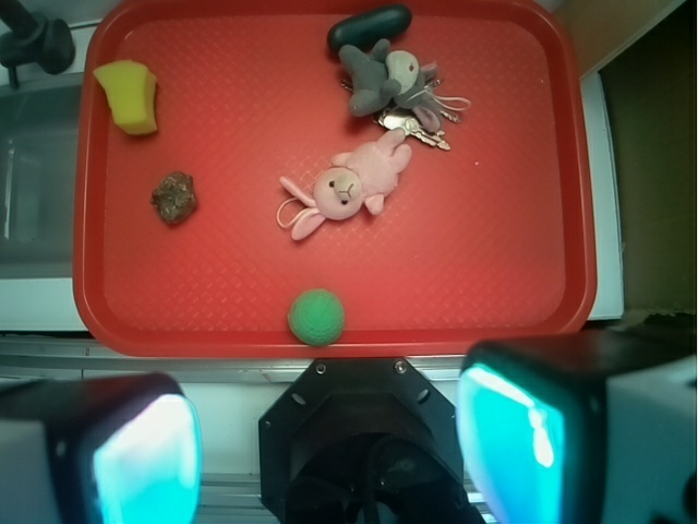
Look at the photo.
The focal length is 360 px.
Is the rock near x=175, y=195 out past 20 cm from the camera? Yep
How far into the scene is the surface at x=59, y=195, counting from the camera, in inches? Close to 11.7 in.
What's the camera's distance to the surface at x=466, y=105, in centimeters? It's 29.9 cm away.
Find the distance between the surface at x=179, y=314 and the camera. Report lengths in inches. I'd say 11.2 in.
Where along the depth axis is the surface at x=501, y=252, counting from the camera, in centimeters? Looks like 29.2 cm.
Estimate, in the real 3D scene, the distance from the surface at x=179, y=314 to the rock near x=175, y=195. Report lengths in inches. They're about 3.7 in apart.
